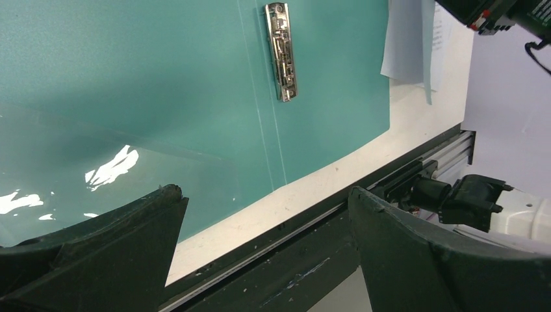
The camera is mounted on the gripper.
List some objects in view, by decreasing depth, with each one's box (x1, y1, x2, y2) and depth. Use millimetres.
- white paper sheet: [381, 0, 454, 103], 469 mm
- green clipboard folder: [0, 0, 389, 246], 217 mm

